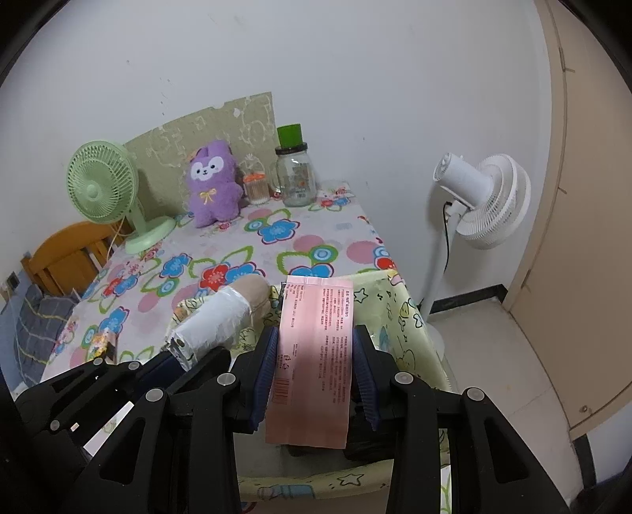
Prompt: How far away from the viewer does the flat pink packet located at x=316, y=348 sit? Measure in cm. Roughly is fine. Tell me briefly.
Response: About 12 centimetres from the camera.

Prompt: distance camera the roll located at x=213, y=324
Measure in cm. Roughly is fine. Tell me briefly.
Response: Around 13 centimetres.

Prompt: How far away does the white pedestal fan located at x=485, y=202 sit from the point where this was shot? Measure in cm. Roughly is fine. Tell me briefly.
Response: About 50 centimetres.

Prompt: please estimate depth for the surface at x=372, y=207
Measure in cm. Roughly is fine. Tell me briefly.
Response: Roughly 72 centimetres.

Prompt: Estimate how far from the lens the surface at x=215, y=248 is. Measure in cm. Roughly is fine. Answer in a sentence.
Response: It's about 46 centimetres away.

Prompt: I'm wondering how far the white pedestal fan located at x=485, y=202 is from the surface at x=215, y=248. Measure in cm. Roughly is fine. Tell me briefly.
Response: Roughly 66 centimetres in a straight line.

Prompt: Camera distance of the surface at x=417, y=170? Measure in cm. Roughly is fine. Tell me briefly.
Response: Maybe 65 centimetres.

